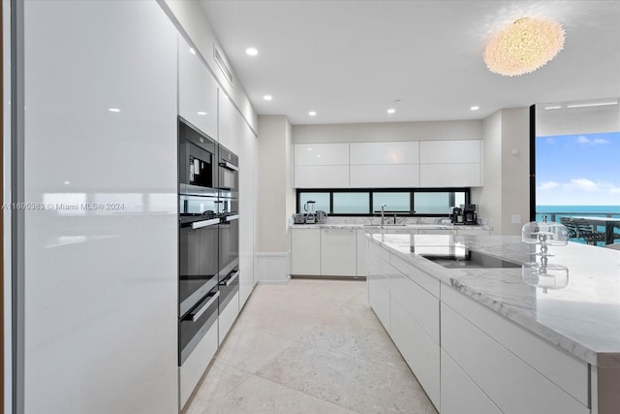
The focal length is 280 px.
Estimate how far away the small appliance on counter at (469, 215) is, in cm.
454.3
